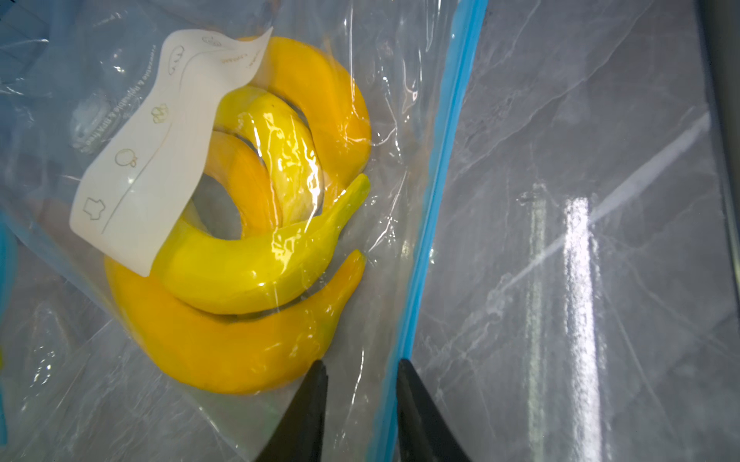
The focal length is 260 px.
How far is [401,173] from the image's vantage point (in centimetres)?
15.2

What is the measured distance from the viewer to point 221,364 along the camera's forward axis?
0.395 feet

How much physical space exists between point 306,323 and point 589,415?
11.9cm

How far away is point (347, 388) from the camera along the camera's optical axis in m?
0.132

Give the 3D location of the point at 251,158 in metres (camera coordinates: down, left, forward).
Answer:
(-0.035, 0.061, 0.141)

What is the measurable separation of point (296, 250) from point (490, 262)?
0.092m

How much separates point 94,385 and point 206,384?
0.499ft

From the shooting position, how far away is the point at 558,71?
0.136 m

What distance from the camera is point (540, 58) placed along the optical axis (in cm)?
14.1

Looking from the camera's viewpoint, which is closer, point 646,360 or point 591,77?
point 646,360

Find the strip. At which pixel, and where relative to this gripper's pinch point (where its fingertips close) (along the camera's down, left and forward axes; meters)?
(440, 180), offset (-0.074, -0.043, 0.048)

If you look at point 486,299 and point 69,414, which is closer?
point 486,299

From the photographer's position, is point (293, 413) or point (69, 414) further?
point (69, 414)

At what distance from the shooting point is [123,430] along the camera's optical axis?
0.174 metres

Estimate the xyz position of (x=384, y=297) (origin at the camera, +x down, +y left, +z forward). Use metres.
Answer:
(0.035, -0.011, 0.137)

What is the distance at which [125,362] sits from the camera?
189 mm

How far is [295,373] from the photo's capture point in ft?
0.395

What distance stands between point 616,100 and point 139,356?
322 millimetres
